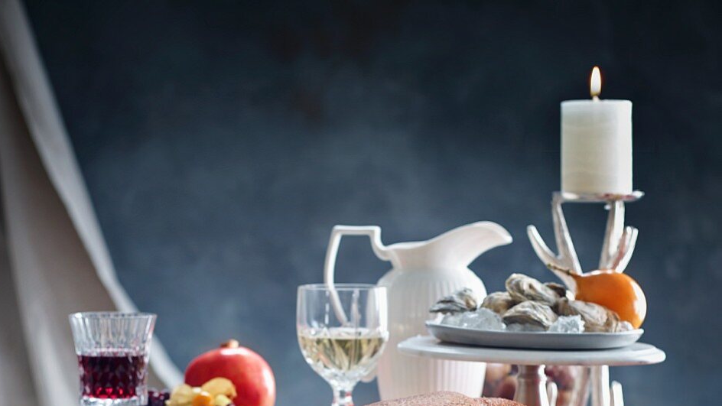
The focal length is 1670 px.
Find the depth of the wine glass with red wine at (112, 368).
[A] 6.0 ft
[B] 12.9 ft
A
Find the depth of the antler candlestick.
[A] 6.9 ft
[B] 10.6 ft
A
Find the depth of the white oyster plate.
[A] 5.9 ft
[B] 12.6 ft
A
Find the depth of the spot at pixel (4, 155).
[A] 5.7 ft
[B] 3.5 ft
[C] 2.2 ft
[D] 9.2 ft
D
